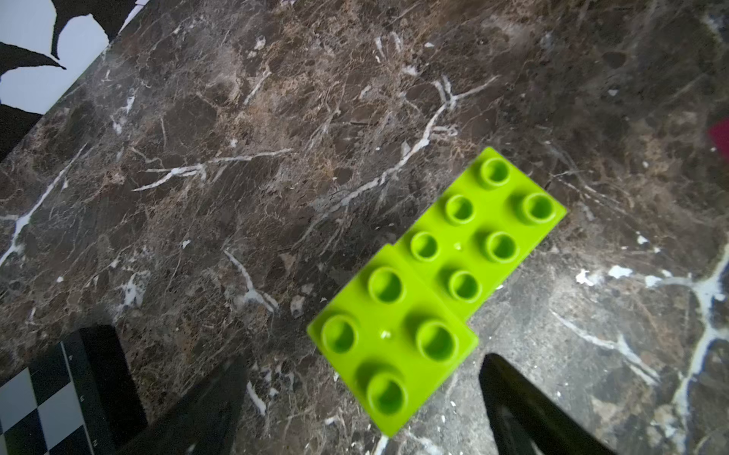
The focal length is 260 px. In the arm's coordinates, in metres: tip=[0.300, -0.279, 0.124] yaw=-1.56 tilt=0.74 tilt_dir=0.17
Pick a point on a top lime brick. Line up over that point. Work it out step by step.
Top lime brick: pixel (393, 338)
Where the gripper would land: (358, 365)
Offset right in the image ≈ 0.013 m
Offset up in the image ≈ 0.014 m
Image right, in the arm's axes = (cos(yaw), sin(yaw)) = (cos(-1.56), sin(-1.56)) = (0.011, -1.000)
Image up, in the arm's axes = (-sin(yaw), cos(yaw)) = (1.000, 0.011)
Move = offset right · image right + offset up · image up = 0.013 · (0.011, -1.000) + 0.014 · (1.000, 0.011) = (0.014, -0.013) m
Target = tip + move = (0.300, -0.279) + (0.014, -0.013) = (0.314, -0.292) m
Length of the move = √(0.014² + (-0.013)²) = 0.019 m
Lined up already (within 0.02 m)? 0.019 < 0.02, so yes
